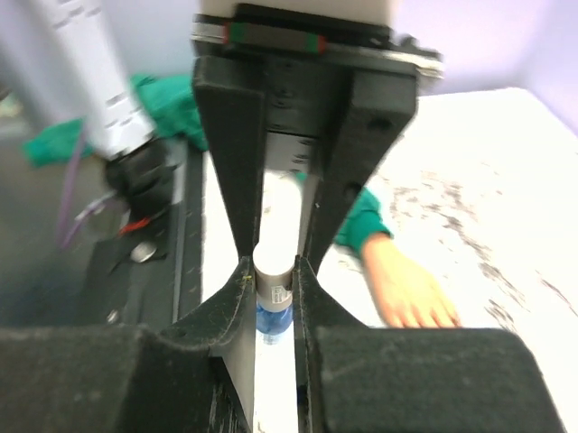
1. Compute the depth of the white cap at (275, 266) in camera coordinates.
5.3 inches, roughly.
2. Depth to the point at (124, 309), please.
It's 18.2 inches away.
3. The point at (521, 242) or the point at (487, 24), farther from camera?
Looks like the point at (487, 24).
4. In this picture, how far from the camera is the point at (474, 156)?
Estimated at 25.4 inches.
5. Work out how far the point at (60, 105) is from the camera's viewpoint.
Close to 27.9 inches.
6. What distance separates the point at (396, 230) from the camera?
21.2 inches, roughly.
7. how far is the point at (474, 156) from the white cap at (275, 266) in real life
My estimate is 24.7 inches.
